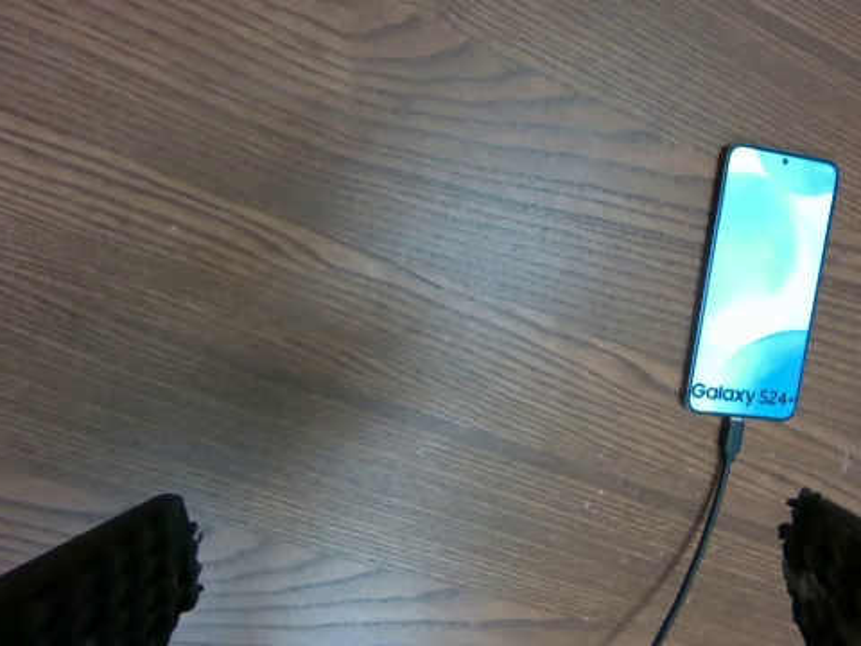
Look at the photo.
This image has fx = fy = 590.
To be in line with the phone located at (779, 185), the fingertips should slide 177mm to the right.
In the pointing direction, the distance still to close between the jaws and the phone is 267mm.
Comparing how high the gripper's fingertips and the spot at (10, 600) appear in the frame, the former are higher.
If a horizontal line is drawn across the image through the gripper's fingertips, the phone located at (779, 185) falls above it.
